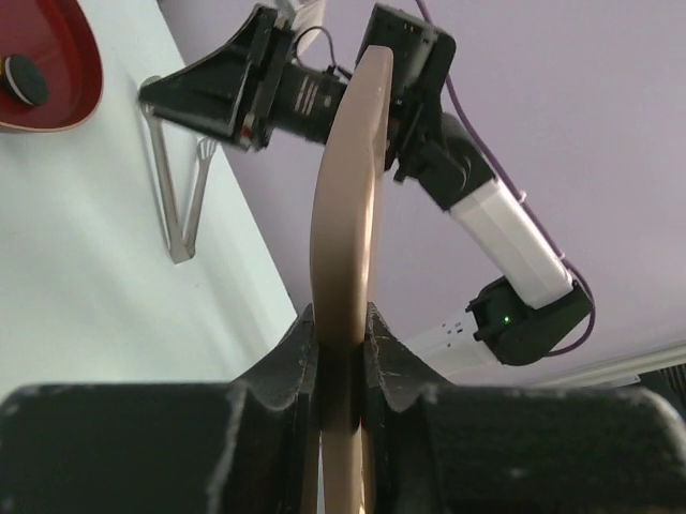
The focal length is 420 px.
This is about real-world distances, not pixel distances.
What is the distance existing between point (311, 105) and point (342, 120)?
0.261 meters

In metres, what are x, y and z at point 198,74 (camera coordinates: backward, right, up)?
(-0.333, -0.119, 0.149)

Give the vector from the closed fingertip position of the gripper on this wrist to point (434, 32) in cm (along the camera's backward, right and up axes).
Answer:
(-16.8, 6.9, 19.2)

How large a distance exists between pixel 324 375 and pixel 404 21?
0.952 feet

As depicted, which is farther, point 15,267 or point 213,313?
point 213,313

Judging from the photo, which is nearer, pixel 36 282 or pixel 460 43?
pixel 36 282

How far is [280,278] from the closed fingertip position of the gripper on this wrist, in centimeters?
70.4

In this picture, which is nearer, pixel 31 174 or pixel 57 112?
pixel 31 174

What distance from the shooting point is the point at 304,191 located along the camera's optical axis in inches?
33.94

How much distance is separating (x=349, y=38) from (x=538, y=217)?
49.8 centimetres

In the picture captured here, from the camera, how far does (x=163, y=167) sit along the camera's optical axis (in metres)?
0.565

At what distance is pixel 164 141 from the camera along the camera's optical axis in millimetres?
578

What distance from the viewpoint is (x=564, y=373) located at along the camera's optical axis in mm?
906

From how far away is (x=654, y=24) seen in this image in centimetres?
70.1

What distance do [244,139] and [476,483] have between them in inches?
14.02

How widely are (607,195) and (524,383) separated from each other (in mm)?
438

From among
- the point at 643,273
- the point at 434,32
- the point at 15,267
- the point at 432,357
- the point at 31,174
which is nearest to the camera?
the point at 434,32

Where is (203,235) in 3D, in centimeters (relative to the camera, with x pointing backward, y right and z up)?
(-62.8, -21.6, 3.8)

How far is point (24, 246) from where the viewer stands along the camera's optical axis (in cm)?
35.8

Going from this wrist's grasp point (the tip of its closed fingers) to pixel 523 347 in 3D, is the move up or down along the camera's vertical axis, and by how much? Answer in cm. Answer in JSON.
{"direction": "down", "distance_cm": 8.4}

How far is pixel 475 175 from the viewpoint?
0.375 metres

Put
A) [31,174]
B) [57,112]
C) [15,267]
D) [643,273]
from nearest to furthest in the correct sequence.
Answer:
[15,267] → [31,174] → [57,112] → [643,273]

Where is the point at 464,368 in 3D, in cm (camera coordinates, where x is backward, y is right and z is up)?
(-52.8, 14.9, -13.8)

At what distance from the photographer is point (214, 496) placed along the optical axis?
3.2 centimetres

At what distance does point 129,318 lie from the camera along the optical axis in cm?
43.9

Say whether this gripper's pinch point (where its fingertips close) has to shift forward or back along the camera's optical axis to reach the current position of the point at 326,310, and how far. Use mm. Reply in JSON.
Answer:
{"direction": "back", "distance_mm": 51}

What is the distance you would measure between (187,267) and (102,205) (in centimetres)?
13.8
